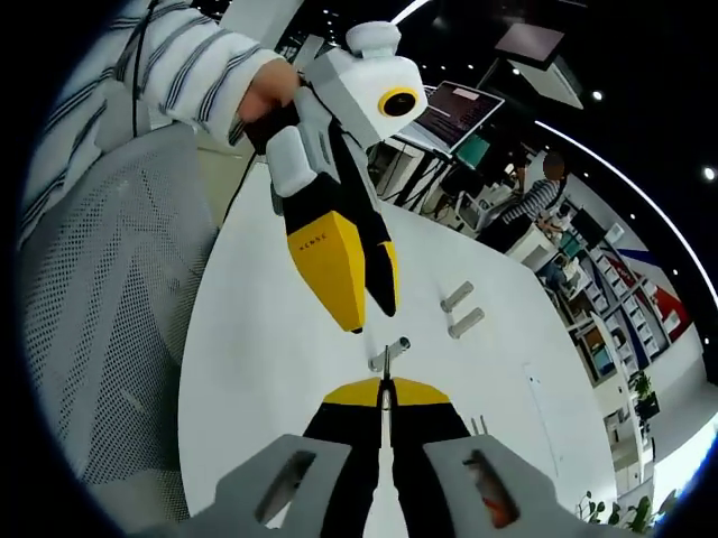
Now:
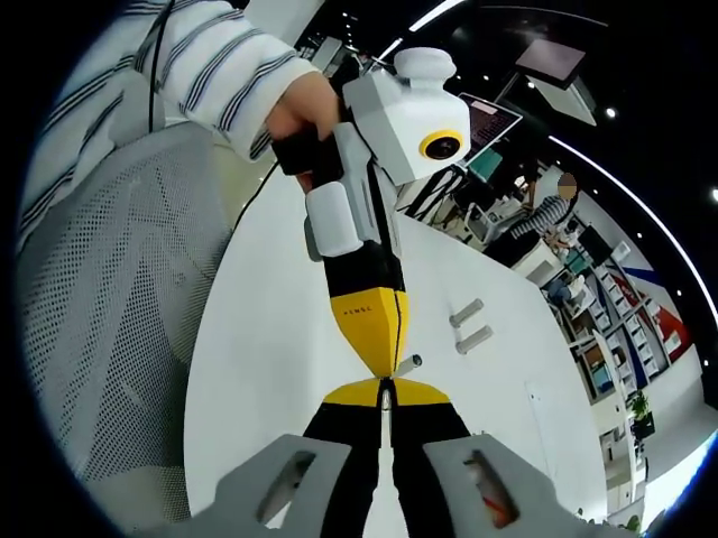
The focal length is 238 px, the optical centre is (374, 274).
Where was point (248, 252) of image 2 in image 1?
[235, 248]
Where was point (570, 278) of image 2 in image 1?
[565, 262]
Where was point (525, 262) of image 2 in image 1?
[519, 248]
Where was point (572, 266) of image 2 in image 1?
[566, 249]
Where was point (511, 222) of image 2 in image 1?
[502, 208]
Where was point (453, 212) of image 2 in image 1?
[443, 201]
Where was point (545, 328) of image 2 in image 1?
[541, 311]
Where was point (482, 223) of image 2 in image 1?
[474, 211]
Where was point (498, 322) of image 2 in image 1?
[491, 306]
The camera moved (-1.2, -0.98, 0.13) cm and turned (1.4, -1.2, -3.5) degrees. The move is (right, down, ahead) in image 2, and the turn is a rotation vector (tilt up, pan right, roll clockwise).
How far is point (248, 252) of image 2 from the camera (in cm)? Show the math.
In image 1: (235, 248)
Lens distortion: too large to triangulate
Depth by eye ≈ 27.8 cm
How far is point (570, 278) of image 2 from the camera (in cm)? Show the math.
In image 1: (565, 262)
Lens distortion: too large to triangulate
Depth by eye ≈ 295.4 cm
